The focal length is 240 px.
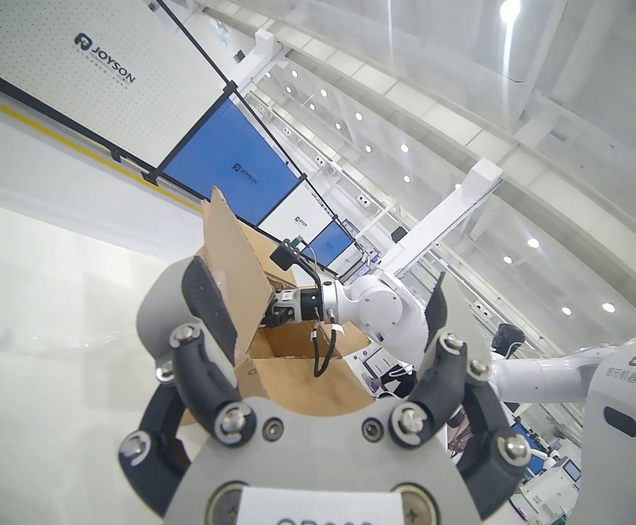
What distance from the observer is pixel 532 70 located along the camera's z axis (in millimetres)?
5844

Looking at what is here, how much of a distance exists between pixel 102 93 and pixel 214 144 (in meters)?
0.928

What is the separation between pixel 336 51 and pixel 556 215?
33.141 ft

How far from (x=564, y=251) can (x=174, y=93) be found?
10.115 metres

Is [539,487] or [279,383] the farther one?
[539,487]

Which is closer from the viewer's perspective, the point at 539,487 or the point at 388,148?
the point at 539,487

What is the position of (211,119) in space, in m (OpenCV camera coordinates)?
(-1.049, -1.334, 2.153)

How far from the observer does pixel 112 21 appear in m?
1.307

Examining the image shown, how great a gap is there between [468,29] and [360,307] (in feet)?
31.864

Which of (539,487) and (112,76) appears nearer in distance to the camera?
(112,76)

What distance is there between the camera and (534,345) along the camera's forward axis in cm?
812.4

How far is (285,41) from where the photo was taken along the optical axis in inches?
390.14

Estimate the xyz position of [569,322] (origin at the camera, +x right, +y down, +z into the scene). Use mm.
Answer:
(8795, 2155, 7877)

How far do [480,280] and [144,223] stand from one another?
10.363 meters

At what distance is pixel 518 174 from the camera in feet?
22.226

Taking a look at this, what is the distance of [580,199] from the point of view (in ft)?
20.043

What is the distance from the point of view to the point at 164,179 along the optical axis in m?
2.299

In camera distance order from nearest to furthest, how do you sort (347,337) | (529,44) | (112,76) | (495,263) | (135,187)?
1. (347,337)
2. (112,76)
3. (135,187)
4. (529,44)
5. (495,263)

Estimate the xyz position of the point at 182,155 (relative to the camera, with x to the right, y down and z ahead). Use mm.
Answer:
(-1368, -1031, 2231)

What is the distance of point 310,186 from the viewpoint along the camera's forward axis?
11.988 feet

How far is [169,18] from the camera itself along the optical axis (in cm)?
147.9

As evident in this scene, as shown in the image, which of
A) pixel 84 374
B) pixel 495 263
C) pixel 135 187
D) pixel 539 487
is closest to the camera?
pixel 84 374

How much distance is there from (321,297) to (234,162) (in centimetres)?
268.8
